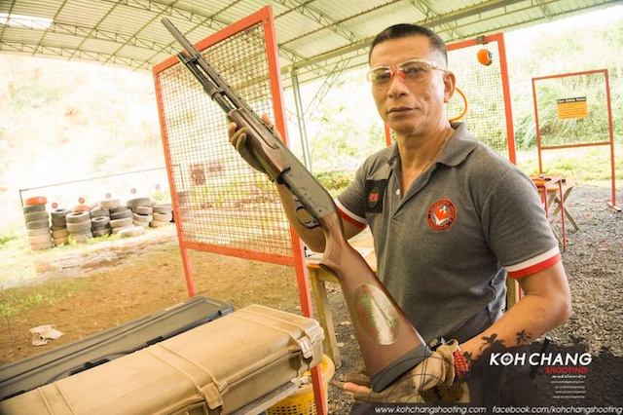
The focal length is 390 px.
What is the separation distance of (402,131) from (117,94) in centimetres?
2679

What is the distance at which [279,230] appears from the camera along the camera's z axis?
2193 millimetres

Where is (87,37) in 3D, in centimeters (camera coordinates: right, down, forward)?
(-670, -507, 1173)

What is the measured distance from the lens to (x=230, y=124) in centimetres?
201

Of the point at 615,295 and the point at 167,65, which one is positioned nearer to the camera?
the point at 167,65

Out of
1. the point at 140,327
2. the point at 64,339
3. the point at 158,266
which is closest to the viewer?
the point at 140,327

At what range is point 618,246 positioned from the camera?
4.84 metres

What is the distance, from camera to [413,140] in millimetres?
1491

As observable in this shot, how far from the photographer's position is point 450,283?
1.33 meters

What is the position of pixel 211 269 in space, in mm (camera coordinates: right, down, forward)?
(-1719, 1065, 6770)

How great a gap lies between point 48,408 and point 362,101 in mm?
19646

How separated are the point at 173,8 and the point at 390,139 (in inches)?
357

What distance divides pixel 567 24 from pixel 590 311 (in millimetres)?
18578

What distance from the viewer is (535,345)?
1.11 metres

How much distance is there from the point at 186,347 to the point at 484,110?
3.08m

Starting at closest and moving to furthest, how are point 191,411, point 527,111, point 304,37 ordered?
point 191,411, point 304,37, point 527,111

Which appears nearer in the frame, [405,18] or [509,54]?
[405,18]

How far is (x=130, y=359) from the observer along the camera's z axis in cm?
155

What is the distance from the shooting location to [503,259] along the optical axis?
120cm

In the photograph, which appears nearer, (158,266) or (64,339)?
(64,339)

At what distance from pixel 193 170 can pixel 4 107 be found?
25.3 m

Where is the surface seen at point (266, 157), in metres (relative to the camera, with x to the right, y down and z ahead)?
(-0.20, -0.23, 1.77)

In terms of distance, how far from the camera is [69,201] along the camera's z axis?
15156 millimetres
